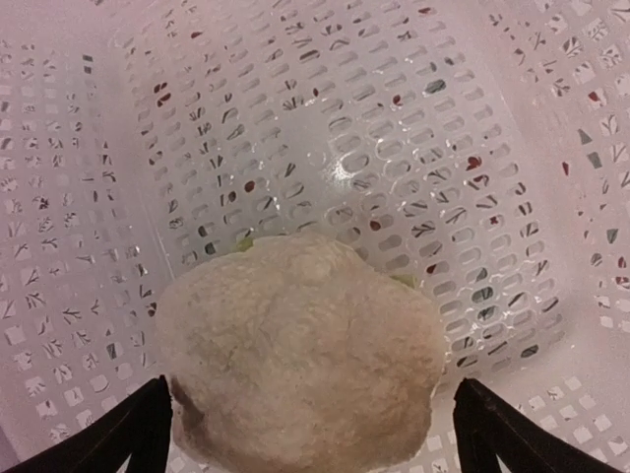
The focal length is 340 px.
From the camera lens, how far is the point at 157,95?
0.544 ft

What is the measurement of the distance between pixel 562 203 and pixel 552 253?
0.03 m

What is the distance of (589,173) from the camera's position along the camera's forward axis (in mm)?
127

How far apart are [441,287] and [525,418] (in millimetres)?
82

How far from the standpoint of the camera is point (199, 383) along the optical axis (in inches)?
3.52

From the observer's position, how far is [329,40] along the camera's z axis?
0.15 m

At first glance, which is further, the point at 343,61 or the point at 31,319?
the point at 343,61

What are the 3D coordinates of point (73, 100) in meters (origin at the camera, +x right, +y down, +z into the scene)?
(-0.133, -0.073, 0.144)

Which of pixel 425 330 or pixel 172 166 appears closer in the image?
pixel 425 330

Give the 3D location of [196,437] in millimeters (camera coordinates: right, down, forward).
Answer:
(-37, 65, 89)

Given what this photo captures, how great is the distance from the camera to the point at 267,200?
156mm

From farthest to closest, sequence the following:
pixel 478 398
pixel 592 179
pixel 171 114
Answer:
pixel 171 114 > pixel 592 179 > pixel 478 398

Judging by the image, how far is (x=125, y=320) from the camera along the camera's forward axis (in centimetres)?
14.2

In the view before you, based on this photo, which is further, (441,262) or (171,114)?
(171,114)

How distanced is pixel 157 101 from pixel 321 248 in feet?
0.44

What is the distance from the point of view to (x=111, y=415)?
6.6 centimetres

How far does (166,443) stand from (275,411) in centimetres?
4.1

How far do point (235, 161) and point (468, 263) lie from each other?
0.12m

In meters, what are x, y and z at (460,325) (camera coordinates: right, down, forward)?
(0.069, 0.043, 0.141)

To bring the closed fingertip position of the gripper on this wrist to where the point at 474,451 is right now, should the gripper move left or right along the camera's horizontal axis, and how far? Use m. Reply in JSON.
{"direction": "right", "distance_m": 0.048}

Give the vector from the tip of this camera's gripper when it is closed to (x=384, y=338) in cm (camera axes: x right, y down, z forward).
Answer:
(1.9, -2.3, -0.6)

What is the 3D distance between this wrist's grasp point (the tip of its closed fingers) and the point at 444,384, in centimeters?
8.4

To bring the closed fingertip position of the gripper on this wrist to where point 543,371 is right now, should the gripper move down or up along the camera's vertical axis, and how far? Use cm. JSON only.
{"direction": "down", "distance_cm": 1.8}

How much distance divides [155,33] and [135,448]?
0.21 meters

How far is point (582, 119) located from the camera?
12.6cm

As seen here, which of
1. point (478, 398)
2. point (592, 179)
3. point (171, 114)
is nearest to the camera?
point (478, 398)

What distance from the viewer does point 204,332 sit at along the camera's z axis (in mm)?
92
